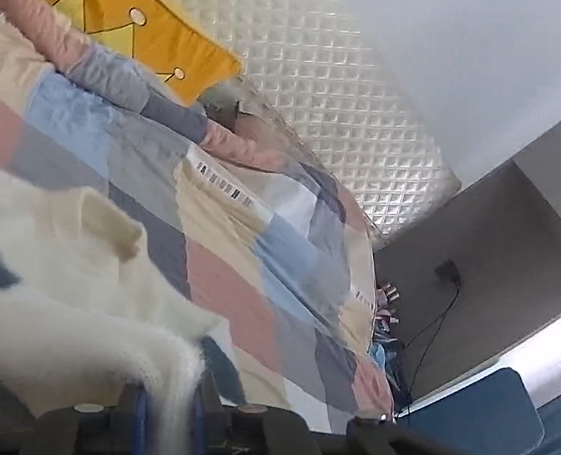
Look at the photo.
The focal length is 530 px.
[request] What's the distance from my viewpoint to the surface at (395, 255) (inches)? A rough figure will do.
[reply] Approximately 82 inches.
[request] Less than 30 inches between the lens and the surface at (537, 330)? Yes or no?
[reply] No.
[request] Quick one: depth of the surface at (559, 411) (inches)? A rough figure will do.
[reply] Approximately 87 inches.
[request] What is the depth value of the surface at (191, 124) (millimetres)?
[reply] Approximately 1112 millimetres.
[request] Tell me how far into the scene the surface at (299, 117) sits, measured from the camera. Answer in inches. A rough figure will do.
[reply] Approximately 63 inches.
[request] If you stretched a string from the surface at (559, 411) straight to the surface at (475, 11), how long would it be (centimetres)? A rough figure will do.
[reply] Approximately 180 centimetres.
